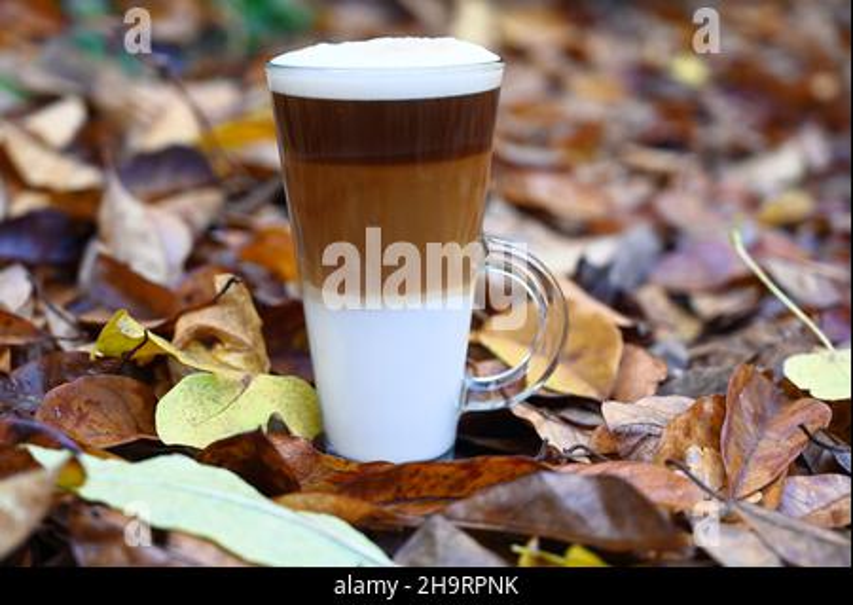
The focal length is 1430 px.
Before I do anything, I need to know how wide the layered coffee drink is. 0.067 metres
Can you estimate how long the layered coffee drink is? 0.151 metres
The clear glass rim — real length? 0.083 metres
